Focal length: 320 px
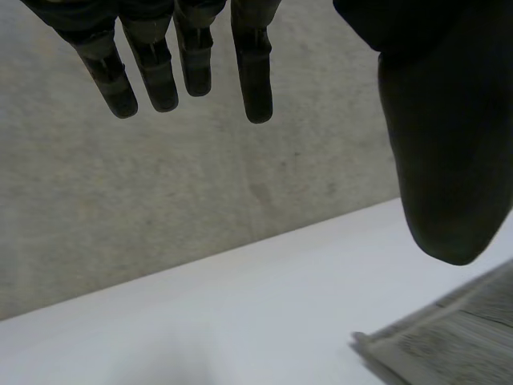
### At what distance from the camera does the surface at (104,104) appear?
About 57.2 centimeters

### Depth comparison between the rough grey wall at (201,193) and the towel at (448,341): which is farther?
The rough grey wall

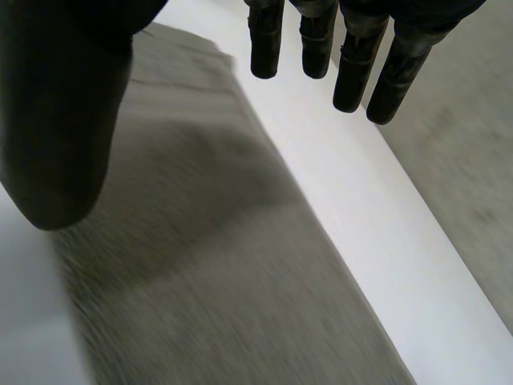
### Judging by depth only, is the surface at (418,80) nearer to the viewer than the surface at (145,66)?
No

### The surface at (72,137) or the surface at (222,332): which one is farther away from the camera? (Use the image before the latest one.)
The surface at (72,137)

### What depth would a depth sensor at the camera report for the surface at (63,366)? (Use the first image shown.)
About 33.7 centimeters

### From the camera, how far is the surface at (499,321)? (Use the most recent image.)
About 53.3 centimeters

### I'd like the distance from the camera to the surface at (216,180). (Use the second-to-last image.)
About 65.6 centimeters

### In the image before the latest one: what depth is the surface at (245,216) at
About 68.2 centimeters

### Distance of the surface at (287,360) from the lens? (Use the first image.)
About 27.2 centimeters

